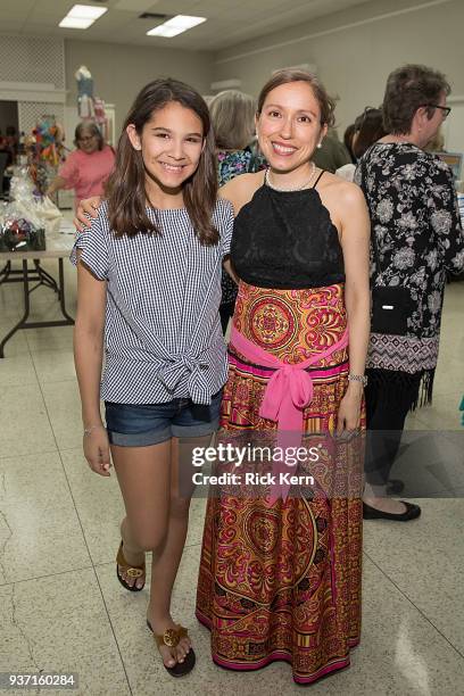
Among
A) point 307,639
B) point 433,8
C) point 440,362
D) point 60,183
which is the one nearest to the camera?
point 307,639

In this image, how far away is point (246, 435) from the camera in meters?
1.48

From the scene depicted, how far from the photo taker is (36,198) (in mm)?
4332

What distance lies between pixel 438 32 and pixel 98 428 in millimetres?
7926

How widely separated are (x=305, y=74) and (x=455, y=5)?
7.40 m

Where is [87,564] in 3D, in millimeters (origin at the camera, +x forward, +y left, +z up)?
(2031, 479, -716)

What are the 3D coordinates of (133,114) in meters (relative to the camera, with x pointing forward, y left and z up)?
(1.29, 0.21, 0.49)

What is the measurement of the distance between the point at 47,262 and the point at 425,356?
223 inches

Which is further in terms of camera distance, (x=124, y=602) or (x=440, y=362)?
(x=440, y=362)

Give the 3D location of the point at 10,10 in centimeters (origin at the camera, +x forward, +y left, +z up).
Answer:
(974, 351, 535)

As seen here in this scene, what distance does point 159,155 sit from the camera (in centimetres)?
128

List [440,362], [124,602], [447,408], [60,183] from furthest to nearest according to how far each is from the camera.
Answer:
[60,183] > [440,362] > [447,408] > [124,602]

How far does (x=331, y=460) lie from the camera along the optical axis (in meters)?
1.45

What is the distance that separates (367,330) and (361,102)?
888cm

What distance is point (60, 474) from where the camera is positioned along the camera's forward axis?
259 centimetres

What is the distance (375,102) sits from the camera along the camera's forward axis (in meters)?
9.02

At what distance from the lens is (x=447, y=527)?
2.31 meters

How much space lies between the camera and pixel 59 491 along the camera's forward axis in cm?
246

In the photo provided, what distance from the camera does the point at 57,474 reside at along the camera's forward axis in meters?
2.59

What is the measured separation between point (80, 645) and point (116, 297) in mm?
1016

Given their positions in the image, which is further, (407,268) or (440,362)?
(440,362)

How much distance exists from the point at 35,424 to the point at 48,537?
3.25ft

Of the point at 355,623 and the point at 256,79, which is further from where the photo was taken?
the point at 256,79
